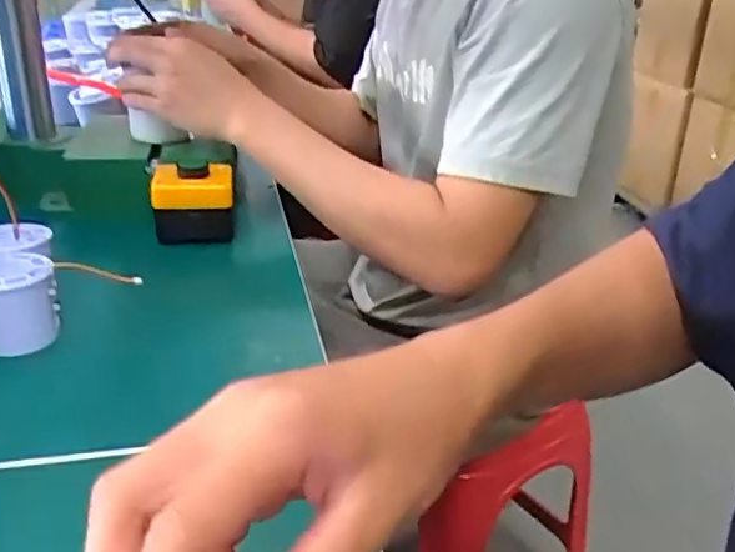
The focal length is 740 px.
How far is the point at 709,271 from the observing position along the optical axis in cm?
35.6

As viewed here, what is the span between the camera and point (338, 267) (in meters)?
1.046

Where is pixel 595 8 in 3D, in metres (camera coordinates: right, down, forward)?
(0.187, -0.219, 0.596)

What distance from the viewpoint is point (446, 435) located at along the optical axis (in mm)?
261

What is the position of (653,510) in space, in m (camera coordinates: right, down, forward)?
(0.404, 0.331, 1.027)

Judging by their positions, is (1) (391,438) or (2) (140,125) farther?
(2) (140,125)

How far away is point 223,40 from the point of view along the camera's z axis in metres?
0.771

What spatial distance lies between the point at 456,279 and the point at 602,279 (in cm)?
27.0

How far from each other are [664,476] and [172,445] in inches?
36.95

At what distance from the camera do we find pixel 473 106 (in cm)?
61.6

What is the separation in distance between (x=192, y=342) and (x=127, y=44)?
0.987 feet

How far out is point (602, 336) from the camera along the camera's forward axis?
1.121ft

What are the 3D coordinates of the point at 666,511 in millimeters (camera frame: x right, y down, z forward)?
(425, 334, 1029)

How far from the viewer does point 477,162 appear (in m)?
0.612

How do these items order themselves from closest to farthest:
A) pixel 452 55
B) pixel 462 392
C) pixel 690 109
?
pixel 462 392
pixel 452 55
pixel 690 109

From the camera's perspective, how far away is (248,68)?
0.834 metres

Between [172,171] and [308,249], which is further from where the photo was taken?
[308,249]

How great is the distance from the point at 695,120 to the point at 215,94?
7.150 ft

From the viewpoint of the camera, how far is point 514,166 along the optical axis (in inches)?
24.05

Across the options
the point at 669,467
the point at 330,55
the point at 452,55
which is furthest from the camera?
the point at 330,55

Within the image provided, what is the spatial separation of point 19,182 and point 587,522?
830 millimetres

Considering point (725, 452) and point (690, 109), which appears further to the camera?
point (690, 109)

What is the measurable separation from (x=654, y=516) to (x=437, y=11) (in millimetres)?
756
